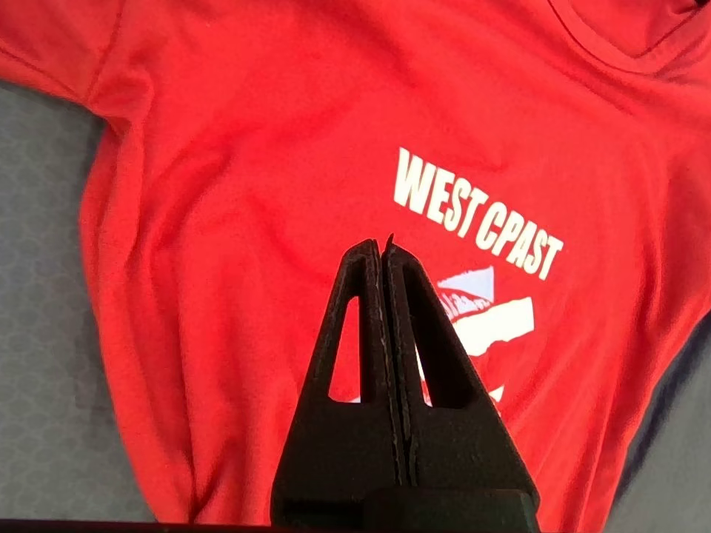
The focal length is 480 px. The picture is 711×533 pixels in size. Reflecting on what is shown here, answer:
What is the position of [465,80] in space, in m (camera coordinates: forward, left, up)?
(0.223, -0.050, 0.085)

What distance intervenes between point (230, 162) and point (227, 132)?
0.040 ft

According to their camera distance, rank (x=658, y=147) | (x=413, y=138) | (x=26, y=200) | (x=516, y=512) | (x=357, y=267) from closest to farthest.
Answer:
1. (x=516, y=512)
2. (x=357, y=267)
3. (x=26, y=200)
4. (x=413, y=138)
5. (x=658, y=147)

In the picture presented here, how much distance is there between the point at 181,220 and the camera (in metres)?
0.178

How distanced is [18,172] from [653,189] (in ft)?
1.189

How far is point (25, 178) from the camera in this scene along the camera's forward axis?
158mm

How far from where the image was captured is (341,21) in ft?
0.624

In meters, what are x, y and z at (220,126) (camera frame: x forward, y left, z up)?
(0.182, 0.052, 0.054)

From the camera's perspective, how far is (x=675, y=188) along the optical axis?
1.123ft

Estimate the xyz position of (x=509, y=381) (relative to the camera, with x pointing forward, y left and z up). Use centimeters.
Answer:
(28.4, -9.0, -6.8)

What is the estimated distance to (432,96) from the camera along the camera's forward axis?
0.711ft

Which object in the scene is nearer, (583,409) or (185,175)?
(185,175)

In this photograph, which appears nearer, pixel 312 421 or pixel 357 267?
pixel 312 421

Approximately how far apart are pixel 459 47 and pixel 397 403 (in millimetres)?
183

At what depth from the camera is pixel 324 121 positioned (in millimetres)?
198

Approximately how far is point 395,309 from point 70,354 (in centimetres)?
13.9

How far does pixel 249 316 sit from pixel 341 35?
0.118 m

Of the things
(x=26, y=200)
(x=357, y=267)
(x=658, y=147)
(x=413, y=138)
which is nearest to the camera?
(x=357, y=267)

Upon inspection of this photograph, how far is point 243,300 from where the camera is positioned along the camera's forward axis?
188 mm

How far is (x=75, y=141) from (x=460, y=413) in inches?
6.25

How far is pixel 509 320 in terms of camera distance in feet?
0.903

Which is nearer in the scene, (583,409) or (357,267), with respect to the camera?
(357,267)

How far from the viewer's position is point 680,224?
341 millimetres
